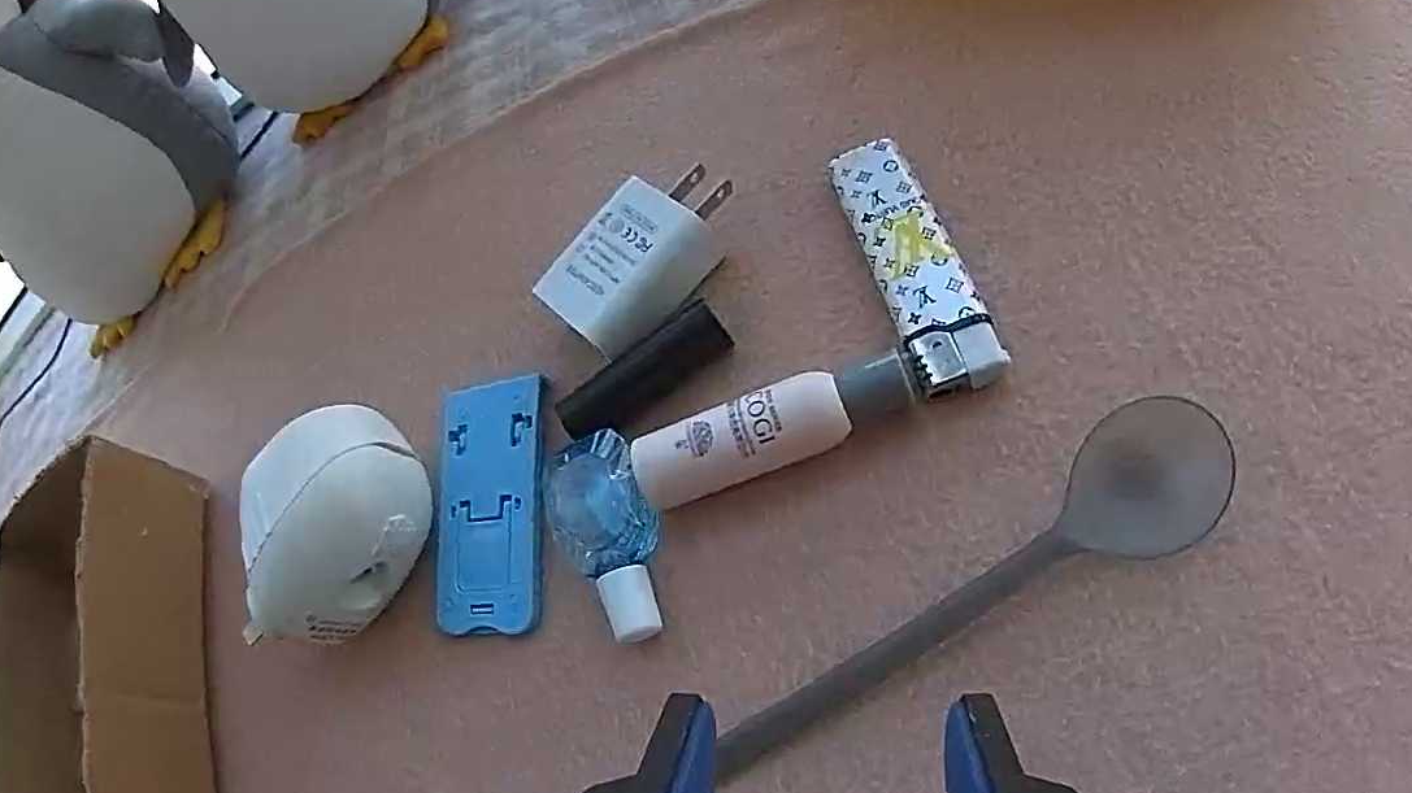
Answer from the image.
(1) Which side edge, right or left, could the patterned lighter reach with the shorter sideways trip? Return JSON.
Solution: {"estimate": "right"}
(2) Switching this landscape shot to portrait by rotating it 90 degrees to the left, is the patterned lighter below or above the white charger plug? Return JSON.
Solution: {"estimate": "above"}
